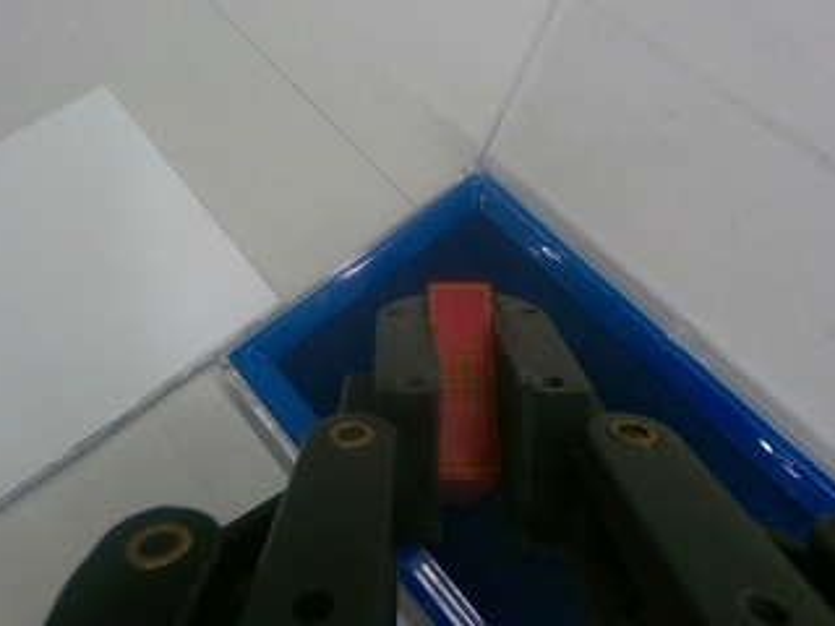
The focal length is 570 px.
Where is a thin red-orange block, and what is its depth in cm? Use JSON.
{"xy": [463, 392], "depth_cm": 9.4}
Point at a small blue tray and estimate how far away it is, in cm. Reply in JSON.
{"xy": [661, 379], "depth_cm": 13.0}
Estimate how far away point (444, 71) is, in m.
0.191
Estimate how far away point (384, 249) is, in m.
0.143
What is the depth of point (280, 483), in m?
0.135
